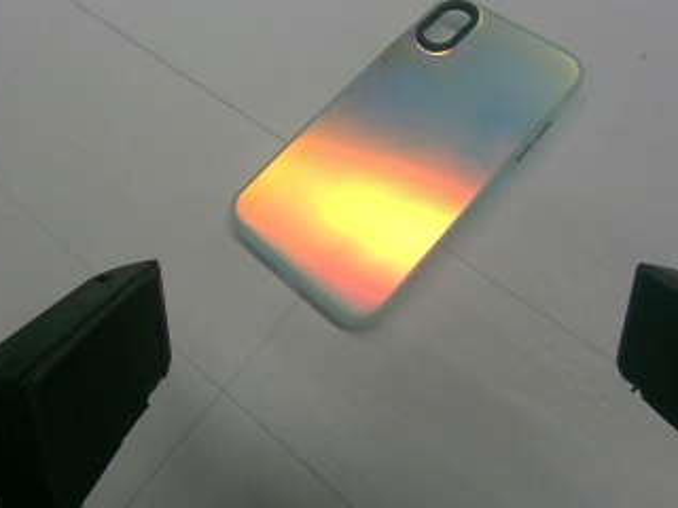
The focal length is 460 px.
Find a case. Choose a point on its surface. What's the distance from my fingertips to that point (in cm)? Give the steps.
Where the fingertips would meet: pixel (385, 280), depth ≈ 11.2 cm
Case: pixel (399, 202), depth ≈ 18.5 cm
Ahead = object depth - fingertip depth = 18.5 - 11.2 = 7.3 cm
Right of the fingertips ≈ 1.1 cm
Down from the fingertips ≈ -2.7 cm
Distance = sqrt(ahead^2 + right^2 + down^2) = sqrt(7.3^2 + 1.1^2 + (-2.7)^2) = 7.9 cm
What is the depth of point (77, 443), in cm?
6.4
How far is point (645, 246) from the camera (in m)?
0.173
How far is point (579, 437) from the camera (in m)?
0.153
